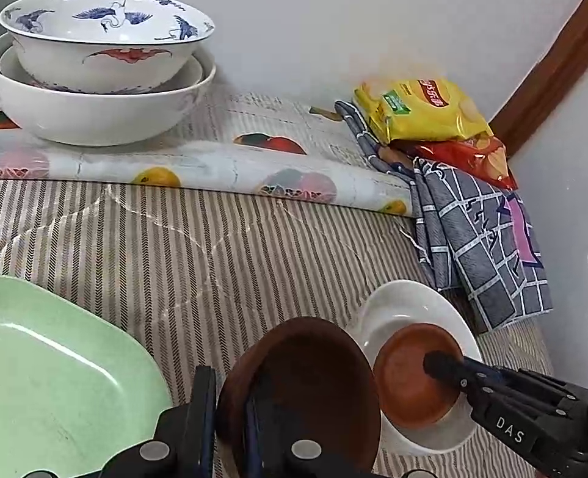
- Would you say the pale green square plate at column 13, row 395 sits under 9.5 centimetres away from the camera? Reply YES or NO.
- NO
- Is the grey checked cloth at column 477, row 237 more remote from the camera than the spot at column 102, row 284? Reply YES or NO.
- YES
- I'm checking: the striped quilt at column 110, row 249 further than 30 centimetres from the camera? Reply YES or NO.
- NO
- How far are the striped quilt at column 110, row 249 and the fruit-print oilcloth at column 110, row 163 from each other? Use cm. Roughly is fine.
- 7 centimetres
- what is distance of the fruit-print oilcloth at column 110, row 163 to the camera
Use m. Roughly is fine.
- 0.25 metres
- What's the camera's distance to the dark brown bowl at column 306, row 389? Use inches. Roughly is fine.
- 5 inches
